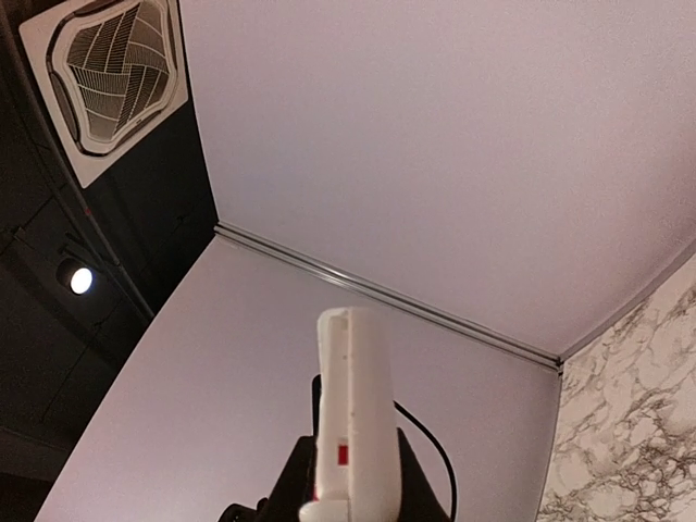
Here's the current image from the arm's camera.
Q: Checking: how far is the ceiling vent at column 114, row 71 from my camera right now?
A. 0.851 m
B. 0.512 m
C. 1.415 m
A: C.
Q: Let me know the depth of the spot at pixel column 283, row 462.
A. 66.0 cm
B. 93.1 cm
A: A.
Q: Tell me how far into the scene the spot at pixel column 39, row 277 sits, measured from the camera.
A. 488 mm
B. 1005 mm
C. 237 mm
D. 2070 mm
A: D.
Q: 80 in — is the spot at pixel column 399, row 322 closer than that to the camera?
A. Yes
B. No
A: A.
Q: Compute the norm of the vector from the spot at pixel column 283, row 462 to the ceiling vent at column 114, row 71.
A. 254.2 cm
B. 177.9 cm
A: B.
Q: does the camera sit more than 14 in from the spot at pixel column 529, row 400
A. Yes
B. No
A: A.
